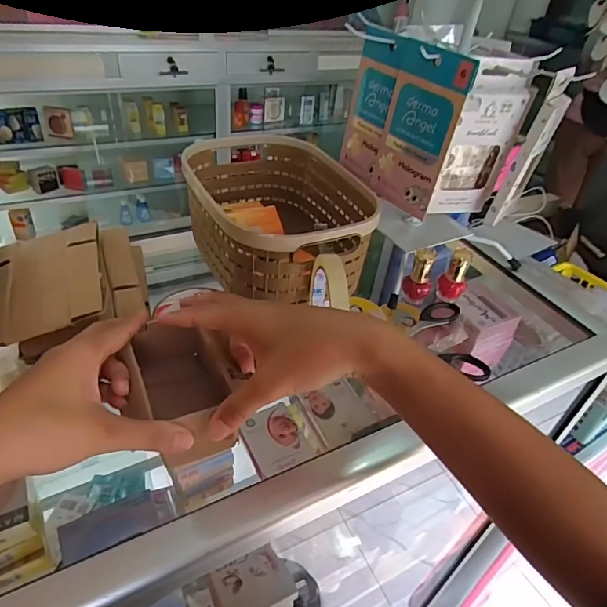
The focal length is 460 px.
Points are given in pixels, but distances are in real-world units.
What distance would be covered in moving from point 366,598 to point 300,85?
1733 mm

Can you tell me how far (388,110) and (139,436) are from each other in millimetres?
366

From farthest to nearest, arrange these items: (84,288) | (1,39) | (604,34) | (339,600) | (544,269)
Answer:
(1,39) → (339,600) → (604,34) → (544,269) → (84,288)

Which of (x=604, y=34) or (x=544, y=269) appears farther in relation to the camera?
(x=604, y=34)

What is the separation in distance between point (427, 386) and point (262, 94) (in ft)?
6.154

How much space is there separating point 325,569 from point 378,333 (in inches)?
45.15

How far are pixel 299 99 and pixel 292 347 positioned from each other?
70.80 inches

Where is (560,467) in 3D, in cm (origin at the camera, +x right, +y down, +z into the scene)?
(14.5, 9.3, 26.2)

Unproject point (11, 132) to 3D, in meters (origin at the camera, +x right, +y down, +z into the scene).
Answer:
(-0.974, -0.571, 1.543)

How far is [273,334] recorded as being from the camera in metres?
0.275

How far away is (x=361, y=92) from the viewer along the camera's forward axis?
0.475m

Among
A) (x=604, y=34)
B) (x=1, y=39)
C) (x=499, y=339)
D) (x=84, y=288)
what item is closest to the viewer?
(x=84, y=288)

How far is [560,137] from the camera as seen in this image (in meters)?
2.242

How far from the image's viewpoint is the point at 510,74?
0.401m

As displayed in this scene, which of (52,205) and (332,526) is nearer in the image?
(332,526)

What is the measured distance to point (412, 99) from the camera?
42.2 cm

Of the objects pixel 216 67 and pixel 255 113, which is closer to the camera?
pixel 216 67

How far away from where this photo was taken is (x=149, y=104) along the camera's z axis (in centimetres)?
170.9

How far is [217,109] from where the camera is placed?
1753 millimetres

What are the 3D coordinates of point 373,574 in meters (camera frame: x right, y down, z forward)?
(0.186, 0.718, 1.228)

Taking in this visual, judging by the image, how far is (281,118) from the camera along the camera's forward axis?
1.940m

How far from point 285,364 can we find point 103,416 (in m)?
0.110

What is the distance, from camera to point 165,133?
1.724 m
